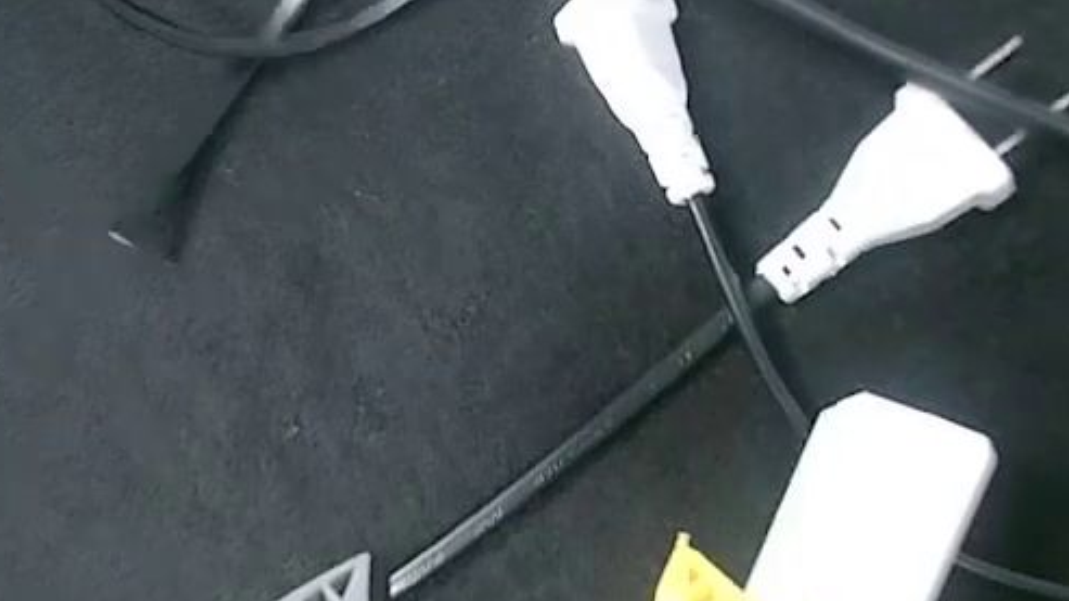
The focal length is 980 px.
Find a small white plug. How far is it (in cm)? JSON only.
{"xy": [616, 18], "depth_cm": 17.8}
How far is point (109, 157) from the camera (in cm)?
22.2
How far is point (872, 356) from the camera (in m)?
0.172
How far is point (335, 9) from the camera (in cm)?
20.9
